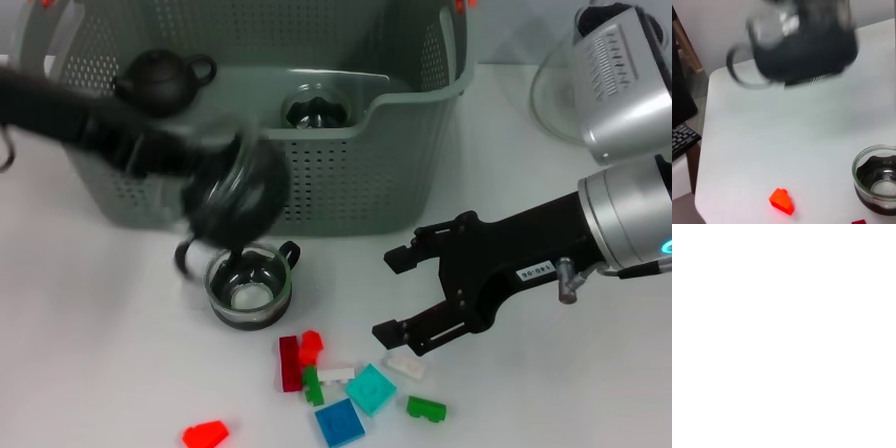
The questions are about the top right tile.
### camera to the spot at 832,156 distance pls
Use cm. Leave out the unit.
39.8

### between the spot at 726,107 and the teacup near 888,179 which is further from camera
spot at 726,107

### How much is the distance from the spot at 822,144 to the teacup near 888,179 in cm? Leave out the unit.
10.9

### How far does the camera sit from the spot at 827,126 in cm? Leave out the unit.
44.7

